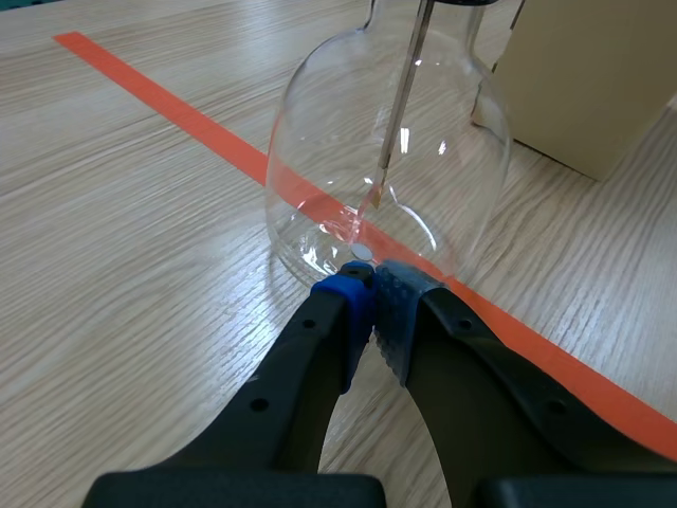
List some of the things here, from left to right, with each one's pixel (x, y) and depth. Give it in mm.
1. clear glass flask: [391, 140], 134 mm
2. brown cardboard box: [581, 82], 243 mm
3. orange tape strip: [617, 406], 165 mm

